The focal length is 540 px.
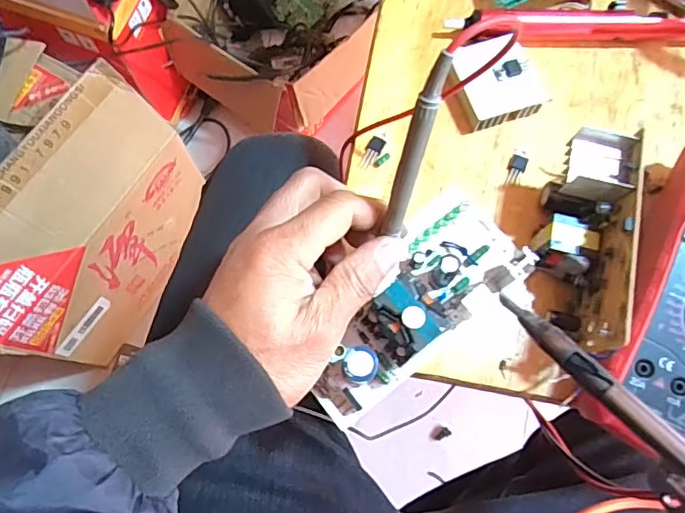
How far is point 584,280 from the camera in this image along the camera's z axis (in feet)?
0.97

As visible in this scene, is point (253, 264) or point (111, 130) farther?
point (111, 130)

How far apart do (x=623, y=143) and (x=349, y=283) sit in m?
0.17

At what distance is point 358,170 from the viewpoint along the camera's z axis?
345mm

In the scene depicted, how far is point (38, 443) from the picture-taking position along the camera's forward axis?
0.21 metres

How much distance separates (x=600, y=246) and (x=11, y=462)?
0.29 m

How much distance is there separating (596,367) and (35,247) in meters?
0.56

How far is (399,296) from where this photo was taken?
0.28 metres

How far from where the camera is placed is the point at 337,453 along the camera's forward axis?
1.304ft

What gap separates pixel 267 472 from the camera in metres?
0.38

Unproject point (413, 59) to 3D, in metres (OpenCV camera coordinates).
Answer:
(0.048, -0.135, 0.368)

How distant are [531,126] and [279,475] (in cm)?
29.1

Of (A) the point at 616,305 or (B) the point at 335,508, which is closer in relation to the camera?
(A) the point at 616,305

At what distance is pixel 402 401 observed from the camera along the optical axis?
83.6 centimetres

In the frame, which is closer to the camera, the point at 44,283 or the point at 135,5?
the point at 44,283

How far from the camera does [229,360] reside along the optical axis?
24.1 centimetres

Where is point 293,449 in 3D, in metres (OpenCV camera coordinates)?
(-0.035, 0.138, 0.387)

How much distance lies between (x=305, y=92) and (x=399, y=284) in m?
0.56

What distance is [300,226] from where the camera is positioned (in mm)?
260

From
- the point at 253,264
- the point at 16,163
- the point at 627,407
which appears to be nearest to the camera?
the point at 627,407

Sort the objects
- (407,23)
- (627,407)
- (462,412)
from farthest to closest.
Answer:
(462,412)
(407,23)
(627,407)

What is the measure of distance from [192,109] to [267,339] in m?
0.83

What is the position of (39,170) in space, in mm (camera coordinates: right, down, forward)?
(-313, -89, 559)
